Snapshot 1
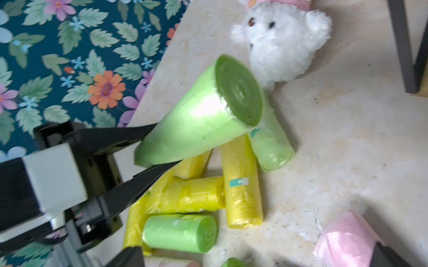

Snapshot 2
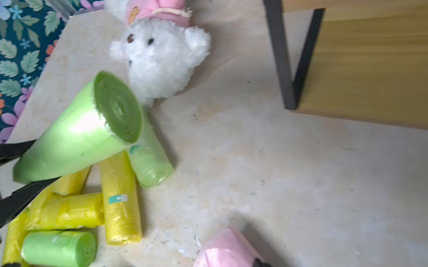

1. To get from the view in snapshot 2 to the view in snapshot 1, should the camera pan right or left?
Left.
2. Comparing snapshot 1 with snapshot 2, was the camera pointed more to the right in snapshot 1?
No.
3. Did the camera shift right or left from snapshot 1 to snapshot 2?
Right.
